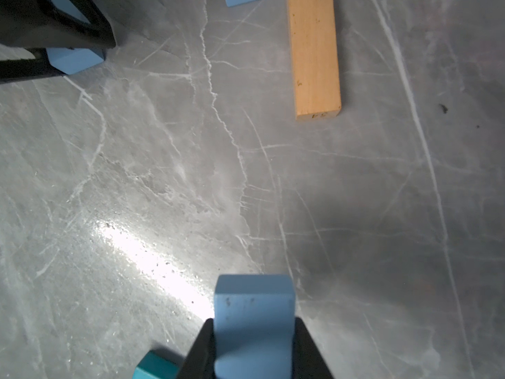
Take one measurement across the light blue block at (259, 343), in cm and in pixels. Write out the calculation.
Physical size ≈ 2.6 cm
Edges: (215, 343), (292, 343)
Size in the image = 292 - 215 = 77 px
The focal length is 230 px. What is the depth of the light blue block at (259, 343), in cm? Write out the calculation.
Depth = focal length × physical size / size in the image = 230 × 2.6 / 77 = 7.8 cm
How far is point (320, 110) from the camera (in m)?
0.130
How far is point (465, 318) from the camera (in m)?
0.138
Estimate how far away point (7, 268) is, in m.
0.175
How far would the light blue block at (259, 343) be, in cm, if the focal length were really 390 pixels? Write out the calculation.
Depth = focal length × physical size / size in the image = 390 × 2.6 / 77 = 13.2 cm
